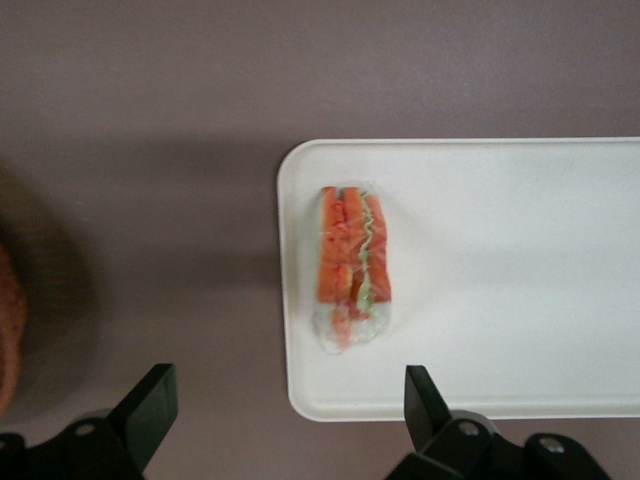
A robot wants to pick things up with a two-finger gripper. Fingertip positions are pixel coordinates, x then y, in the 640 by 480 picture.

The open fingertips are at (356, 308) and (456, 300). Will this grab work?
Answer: No

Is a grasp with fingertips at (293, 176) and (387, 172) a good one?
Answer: No

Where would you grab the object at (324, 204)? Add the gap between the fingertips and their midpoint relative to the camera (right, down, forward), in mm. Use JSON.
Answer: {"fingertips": [[300, 279], [400, 282]], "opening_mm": 66, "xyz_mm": [18, 23, 255]}

